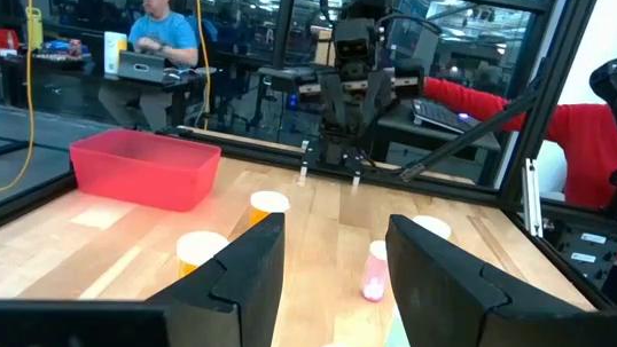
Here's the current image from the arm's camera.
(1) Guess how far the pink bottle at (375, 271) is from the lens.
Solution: about 15.6 in
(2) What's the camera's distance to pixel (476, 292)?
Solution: about 2.4 in
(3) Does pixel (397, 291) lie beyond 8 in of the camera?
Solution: no
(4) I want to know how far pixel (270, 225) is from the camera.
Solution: about 3.7 in
